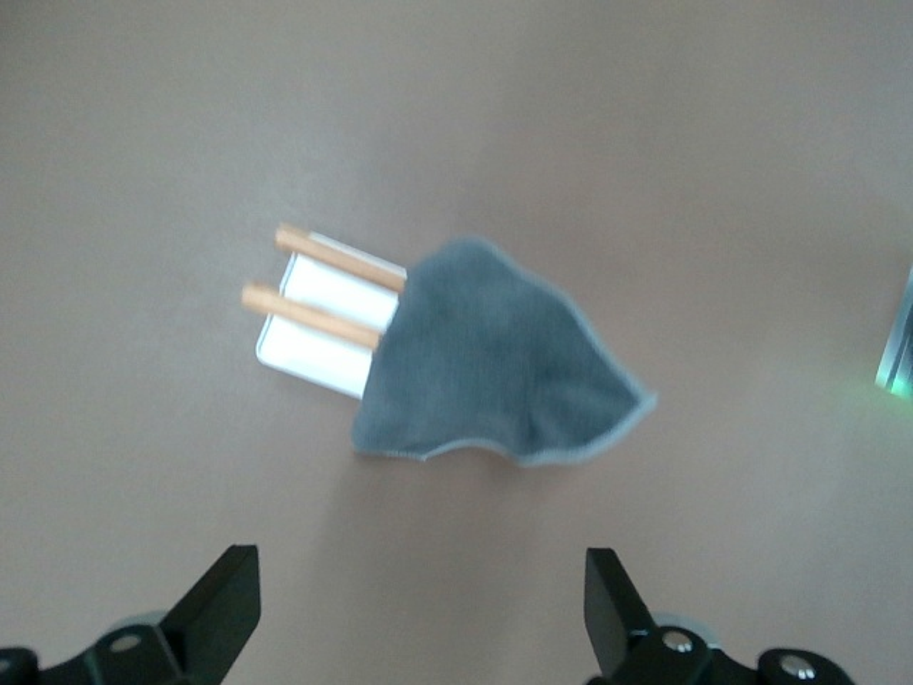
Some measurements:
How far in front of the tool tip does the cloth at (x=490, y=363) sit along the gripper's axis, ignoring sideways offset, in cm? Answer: 26 cm.
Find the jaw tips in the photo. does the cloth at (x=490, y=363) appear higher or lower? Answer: Higher.
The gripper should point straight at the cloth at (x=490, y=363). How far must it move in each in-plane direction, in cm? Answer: 3 cm right and 3 cm up.
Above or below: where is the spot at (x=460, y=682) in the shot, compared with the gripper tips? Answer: Below.
